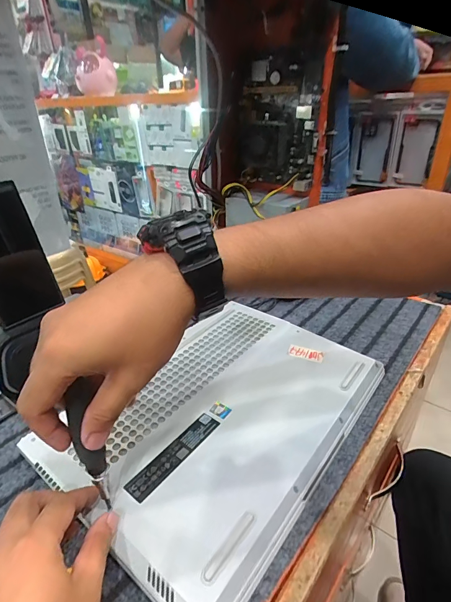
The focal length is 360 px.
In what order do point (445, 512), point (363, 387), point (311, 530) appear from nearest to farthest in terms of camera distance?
point (311, 530), point (363, 387), point (445, 512)

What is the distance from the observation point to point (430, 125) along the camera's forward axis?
99.9 centimetres

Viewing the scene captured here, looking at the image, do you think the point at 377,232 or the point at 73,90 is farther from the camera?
the point at 73,90

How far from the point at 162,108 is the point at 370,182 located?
0.812 metres

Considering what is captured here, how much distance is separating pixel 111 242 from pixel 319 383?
1.856 meters

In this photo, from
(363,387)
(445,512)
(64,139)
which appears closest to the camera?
(363,387)

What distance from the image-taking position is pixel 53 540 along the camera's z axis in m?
0.219

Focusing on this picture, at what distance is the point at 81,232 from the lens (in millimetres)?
2203

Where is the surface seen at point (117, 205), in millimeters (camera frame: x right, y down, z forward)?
(-562, -498, 1857)

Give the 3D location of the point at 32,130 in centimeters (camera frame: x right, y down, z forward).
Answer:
(-24.0, -21.2, 44.4)

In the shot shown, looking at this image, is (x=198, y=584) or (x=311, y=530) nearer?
(x=198, y=584)

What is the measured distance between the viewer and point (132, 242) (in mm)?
1931

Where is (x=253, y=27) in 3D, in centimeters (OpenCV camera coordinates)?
(3.9, -38.0, 50.1)

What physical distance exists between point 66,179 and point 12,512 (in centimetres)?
208.8

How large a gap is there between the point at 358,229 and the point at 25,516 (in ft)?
0.982

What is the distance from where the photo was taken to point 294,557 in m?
0.290

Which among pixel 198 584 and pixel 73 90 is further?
pixel 73 90

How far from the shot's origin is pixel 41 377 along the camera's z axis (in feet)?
0.671

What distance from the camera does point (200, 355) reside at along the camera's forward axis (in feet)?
1.546

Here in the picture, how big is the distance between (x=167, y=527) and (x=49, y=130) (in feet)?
6.899

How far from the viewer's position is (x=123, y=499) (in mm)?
304

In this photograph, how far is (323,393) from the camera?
41.6 cm

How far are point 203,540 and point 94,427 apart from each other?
0.435 ft
